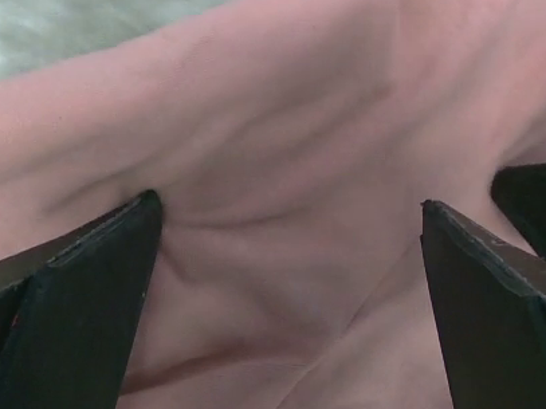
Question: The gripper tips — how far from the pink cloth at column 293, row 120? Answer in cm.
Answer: 2.6 cm.

